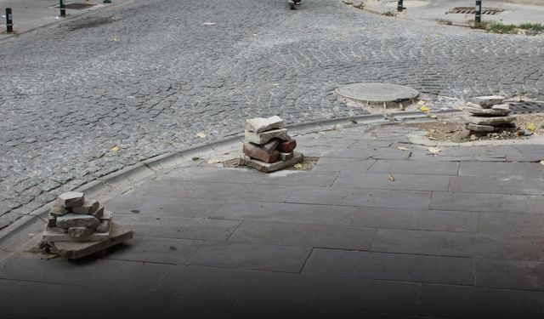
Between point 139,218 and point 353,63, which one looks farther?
point 353,63

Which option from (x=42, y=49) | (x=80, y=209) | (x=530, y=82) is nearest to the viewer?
(x=80, y=209)

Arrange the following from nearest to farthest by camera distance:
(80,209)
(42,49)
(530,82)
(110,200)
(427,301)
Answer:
(427,301) < (80,209) < (110,200) < (530,82) < (42,49)

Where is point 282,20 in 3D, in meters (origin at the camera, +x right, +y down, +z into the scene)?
(0.27, -3.48, 19.09)

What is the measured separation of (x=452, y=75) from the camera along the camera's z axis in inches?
516

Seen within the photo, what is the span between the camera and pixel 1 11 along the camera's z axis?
2189 centimetres

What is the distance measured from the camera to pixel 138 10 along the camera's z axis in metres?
21.5

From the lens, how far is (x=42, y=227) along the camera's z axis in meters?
7.20

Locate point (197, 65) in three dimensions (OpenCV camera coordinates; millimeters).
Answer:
(-1405, -1766, 14375)

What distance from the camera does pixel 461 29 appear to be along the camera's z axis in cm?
1780

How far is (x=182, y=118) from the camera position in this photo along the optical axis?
35.9ft

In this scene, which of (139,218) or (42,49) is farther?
(42,49)

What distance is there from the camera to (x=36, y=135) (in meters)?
10.1

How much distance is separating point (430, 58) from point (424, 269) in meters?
9.51

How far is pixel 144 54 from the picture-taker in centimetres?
1553

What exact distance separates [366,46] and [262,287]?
11028 mm

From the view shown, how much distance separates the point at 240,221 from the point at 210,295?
1597 mm

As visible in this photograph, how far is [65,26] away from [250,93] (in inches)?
350

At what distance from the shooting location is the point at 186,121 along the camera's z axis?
35.4ft

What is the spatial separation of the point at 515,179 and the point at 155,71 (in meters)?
7.95

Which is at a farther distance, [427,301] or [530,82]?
[530,82]

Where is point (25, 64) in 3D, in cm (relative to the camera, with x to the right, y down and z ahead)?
(-481, -186, 1488)

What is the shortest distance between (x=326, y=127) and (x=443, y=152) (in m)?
2.03
